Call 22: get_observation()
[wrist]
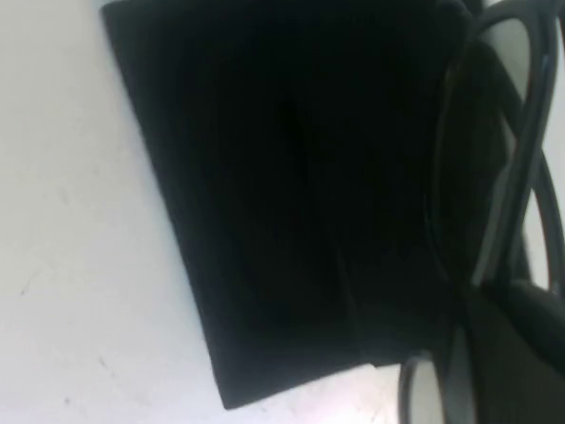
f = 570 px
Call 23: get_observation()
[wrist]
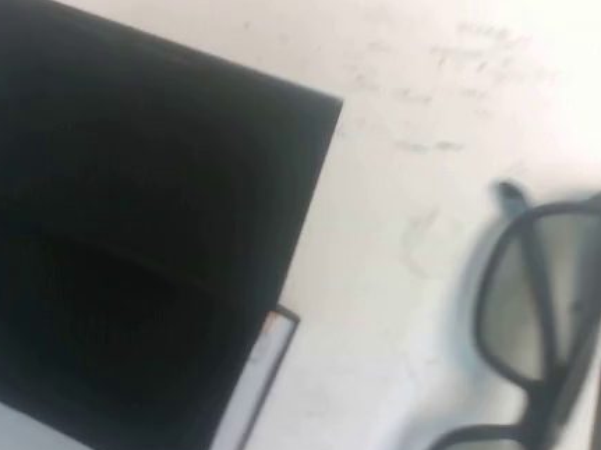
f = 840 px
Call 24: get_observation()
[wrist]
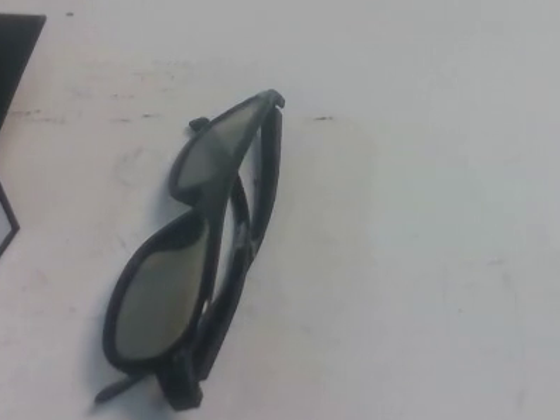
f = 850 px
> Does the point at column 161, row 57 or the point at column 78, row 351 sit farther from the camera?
I think the point at column 161, row 57.
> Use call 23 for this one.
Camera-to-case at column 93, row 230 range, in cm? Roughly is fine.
28 centimeters or so.
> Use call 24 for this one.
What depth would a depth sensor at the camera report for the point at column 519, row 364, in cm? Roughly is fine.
Somewhere near 27 centimeters.
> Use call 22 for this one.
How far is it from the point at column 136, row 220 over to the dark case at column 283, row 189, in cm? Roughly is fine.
Approximately 7 centimeters.
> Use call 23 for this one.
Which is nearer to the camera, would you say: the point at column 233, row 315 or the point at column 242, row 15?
The point at column 233, row 315, I think.
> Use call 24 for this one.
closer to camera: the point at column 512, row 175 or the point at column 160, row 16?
The point at column 512, row 175, I think.
